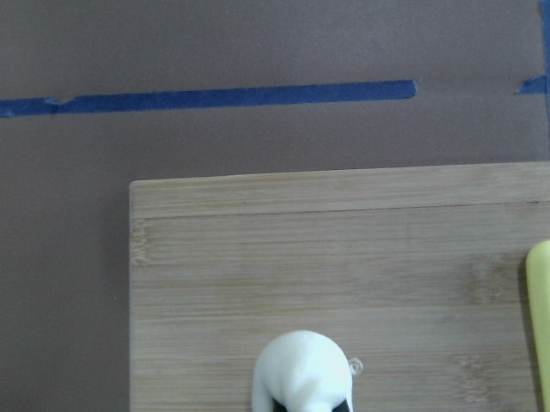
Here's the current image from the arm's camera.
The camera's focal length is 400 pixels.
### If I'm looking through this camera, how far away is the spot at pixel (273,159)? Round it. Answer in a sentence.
The camera's distance to the spot at pixel (273,159) comes out to 0.21 m.

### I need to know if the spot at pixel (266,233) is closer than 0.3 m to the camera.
Yes.

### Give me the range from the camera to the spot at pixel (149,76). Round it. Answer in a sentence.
The z-distance from the camera to the spot at pixel (149,76) is 0.22 m.

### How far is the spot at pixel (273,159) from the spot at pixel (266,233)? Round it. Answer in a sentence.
The straight-line distance between the spot at pixel (273,159) and the spot at pixel (266,233) is 0.04 m.

